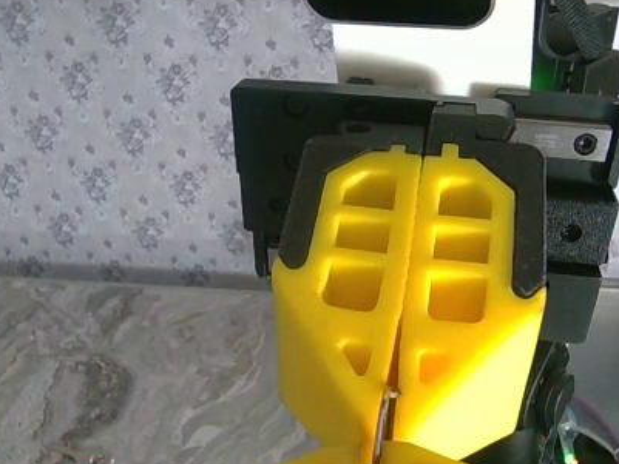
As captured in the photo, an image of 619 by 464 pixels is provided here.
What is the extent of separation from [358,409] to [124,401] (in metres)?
0.519

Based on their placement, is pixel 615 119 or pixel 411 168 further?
pixel 615 119

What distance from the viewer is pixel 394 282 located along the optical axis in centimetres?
10.8

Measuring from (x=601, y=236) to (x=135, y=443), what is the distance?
0.464 m

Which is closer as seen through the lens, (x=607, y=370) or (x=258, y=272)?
(x=258, y=272)

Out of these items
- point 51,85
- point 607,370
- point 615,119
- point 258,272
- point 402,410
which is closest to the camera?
point 402,410

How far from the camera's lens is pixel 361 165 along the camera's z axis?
0.128m

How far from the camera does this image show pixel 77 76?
2.400 feet

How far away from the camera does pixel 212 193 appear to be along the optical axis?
2.534 feet

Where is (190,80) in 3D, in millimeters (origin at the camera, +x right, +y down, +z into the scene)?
(-135, -173, 714)

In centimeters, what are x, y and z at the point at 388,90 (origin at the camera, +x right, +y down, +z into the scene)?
(2.0, -3.6, 15.2)

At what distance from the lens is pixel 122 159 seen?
0.771m

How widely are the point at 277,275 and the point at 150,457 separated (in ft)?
1.468

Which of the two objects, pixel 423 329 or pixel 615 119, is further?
pixel 615 119

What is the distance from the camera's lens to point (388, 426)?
95mm

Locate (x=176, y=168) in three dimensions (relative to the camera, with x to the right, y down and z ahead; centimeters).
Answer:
(-16.2, -7.7, 76.5)

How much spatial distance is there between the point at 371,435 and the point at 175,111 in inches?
26.89

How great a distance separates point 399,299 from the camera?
0.106 m

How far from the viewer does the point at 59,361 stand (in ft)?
2.038

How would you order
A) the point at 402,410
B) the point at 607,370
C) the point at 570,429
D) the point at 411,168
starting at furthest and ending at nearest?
the point at 607,370 > the point at 570,429 > the point at 411,168 > the point at 402,410

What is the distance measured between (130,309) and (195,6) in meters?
0.343

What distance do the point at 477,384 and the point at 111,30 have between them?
69.9cm

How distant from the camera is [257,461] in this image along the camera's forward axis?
1.624 feet
